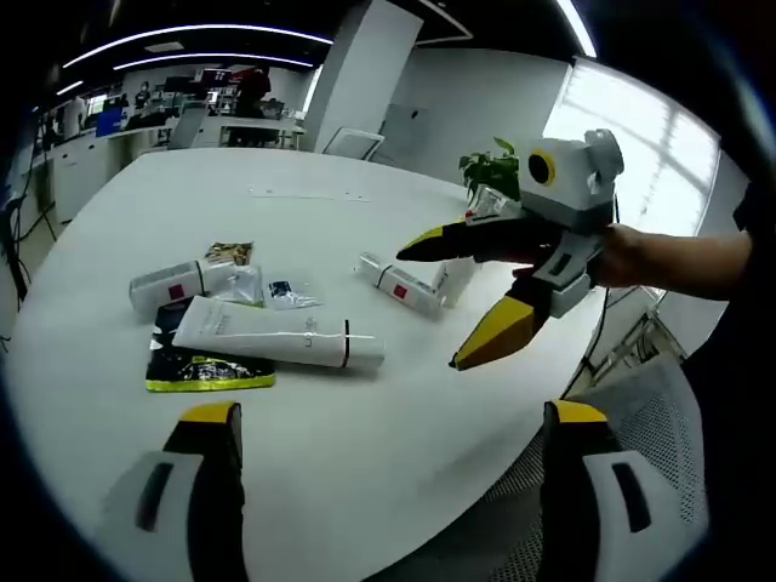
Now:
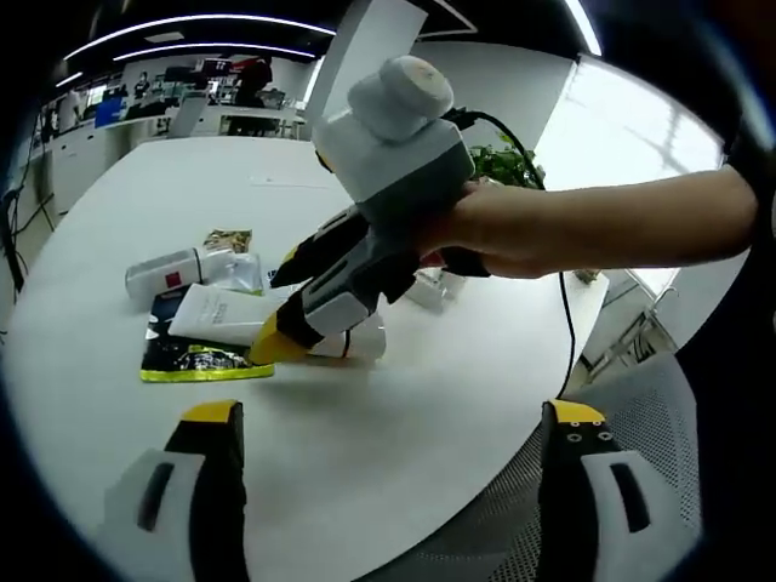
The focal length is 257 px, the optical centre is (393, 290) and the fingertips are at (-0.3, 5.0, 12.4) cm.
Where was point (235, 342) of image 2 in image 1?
[238, 353]
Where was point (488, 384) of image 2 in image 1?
[487, 391]
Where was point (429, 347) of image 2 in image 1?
[429, 354]
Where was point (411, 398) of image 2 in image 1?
[411, 405]
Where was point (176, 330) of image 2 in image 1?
[180, 341]
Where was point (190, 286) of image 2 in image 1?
[193, 298]
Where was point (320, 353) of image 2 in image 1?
[320, 363]
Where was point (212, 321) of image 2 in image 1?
[215, 333]
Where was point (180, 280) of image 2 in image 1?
[182, 292]
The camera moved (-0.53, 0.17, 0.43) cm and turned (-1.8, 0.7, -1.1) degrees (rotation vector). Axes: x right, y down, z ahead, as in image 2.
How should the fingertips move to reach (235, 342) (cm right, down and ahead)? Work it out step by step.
In image 1: (238, 353)
Lens distortion: too large to triangulate
Depth by eye ≈ 17.4 cm
Right of the camera ≈ -12.6 cm
Down from the camera ≈ 4.2 cm
Offset = (right, down, depth) - fingertips = (-12.6, 4.2, 17.4) - (-0.3, 5.0, 12.4) = (-12.3, -0.8, 5.0) cm
Between the fingers? no
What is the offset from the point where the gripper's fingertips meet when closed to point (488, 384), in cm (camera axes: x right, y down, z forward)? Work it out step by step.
In image 1: (487, 391)
Lens distortion: small
Corrected for the turn = (487, 391) rotated by (1.8, -0.7, 1.1) degrees = (481, 383)
Parallax in x = 481 - 488 = -7 px, too small to triangulate
Depth by eye ≈ 25.0 cm
Right of the camera ≈ 10.2 cm
Down from the camera ≈ 10.2 cm
Offset = (right, down, depth) - fingertips = (10.2, 10.2, 25.0) - (-0.3, 5.0, 12.4) = (10.5, 5.2, 12.6) cm
Between the fingers? no
